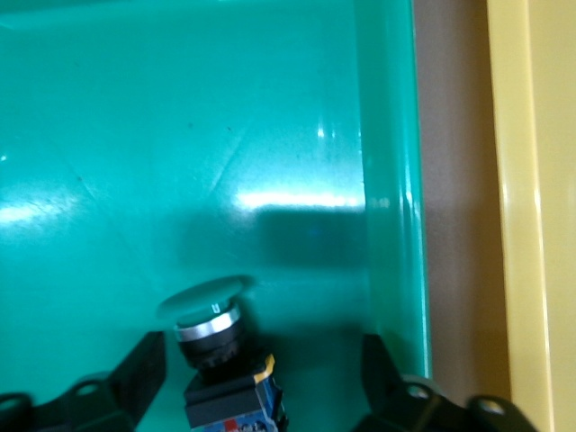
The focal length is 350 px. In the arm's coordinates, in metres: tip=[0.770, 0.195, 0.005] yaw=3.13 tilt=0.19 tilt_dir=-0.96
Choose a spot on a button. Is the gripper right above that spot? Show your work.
Button: at (211, 310)
Spot straight below the gripper: (267, 344)
Offset right in the image ≈ -0.020 m
Offset up in the image ≈ 0.019 m
Image right, in the arm's axes = (cos(yaw), sin(yaw)) = (cos(3.13), sin(3.13)) = (-1.000, 0.012)
Image up, in the arm's axes = (-sin(yaw), cos(yaw)) = (-0.012, -1.000)
Move = offset right × image right + offset up × image up = -0.020 × (-1.000, 0.012) + 0.019 × (-0.012, -1.000) = (0.020, -0.019) m
New position = tip + move = (0.770, 0.195) + (0.020, -0.019) = (0.790, 0.176) m
Distance to move = √(0.020² + (-0.019)²) = 0.028 m
Lined up (within 0.02 m)? 0.028 ≥ 0.02, so no
